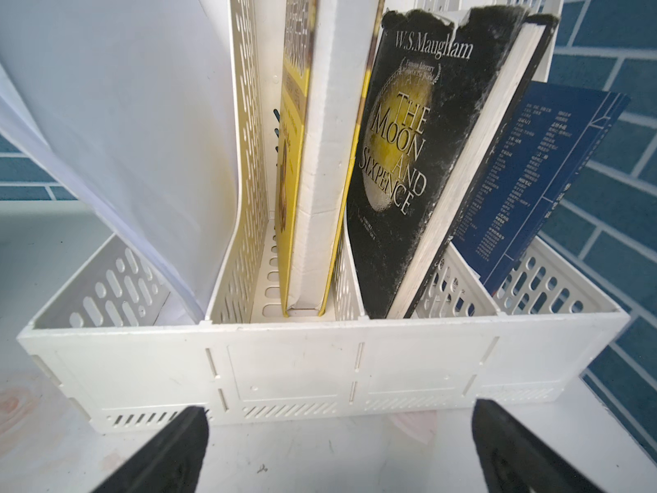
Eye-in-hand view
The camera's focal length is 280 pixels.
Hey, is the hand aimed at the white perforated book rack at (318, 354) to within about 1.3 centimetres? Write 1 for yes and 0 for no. 0
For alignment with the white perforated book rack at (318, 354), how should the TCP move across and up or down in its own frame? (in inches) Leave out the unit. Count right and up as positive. (-0.3, -1.1)
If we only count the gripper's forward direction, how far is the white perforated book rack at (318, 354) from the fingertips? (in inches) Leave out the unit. 2.0
